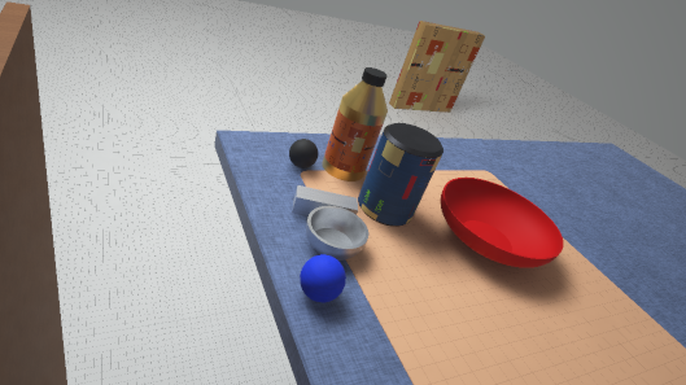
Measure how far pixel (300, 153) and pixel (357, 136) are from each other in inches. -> 3.1 in.
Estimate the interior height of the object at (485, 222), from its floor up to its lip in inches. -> 1.6 in.
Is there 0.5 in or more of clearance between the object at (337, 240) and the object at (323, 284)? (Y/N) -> Y.
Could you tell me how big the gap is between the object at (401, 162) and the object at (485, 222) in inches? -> 1.0 in.
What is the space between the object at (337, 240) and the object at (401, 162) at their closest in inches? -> 1.6 in.
